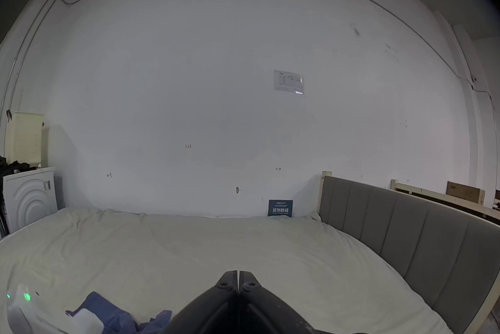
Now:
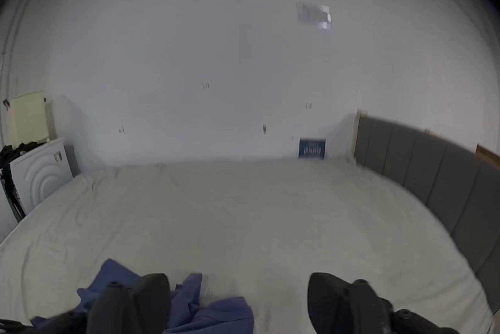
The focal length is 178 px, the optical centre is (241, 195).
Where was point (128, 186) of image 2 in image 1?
[111, 230]
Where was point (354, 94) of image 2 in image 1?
[320, 156]
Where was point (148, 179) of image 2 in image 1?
[129, 226]
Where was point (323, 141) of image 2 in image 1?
[290, 201]
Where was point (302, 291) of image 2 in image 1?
hidden
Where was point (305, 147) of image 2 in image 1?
[273, 206]
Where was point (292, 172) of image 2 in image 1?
[259, 230]
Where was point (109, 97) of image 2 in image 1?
[101, 141]
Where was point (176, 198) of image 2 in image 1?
[154, 248]
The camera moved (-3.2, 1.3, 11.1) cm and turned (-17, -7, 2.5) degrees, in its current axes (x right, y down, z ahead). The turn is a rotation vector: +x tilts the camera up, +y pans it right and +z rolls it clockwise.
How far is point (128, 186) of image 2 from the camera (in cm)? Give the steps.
Match in image 1: (111, 230)
Lens distortion: too large to triangulate
Estimated depth ≈ 75.5 cm
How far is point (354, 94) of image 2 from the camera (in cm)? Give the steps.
Match in image 1: (320, 156)
Lens distortion: too large to triangulate
Estimated depth ≈ 88.2 cm
